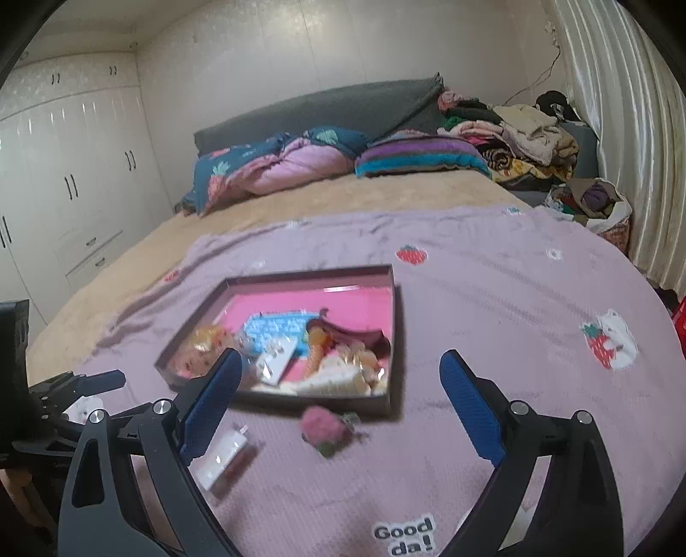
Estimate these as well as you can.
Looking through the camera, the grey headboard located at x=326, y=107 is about 1.732 m away.
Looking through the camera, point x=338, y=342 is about 0.309 m away.
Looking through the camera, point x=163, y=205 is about 2.344 m away.
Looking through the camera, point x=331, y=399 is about 0.212 m away.
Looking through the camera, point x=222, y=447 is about 0.203 m away.
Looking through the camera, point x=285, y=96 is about 1.815 m away.
